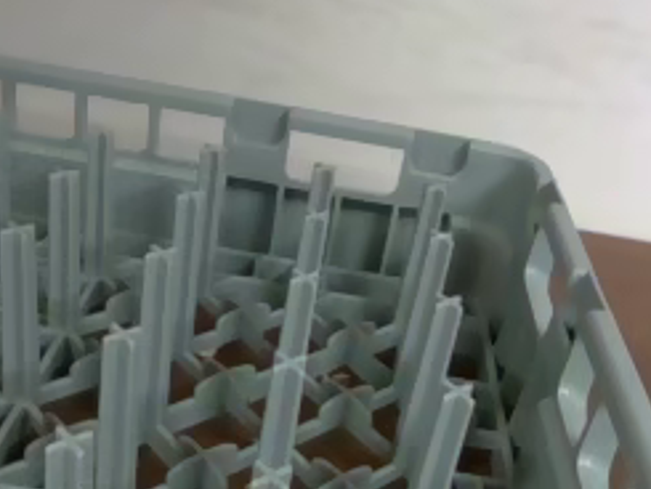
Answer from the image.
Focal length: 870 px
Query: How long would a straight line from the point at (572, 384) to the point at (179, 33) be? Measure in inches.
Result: 15.1 inches
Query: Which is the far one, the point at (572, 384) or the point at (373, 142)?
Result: the point at (373, 142)
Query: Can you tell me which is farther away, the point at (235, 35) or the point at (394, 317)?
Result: the point at (235, 35)
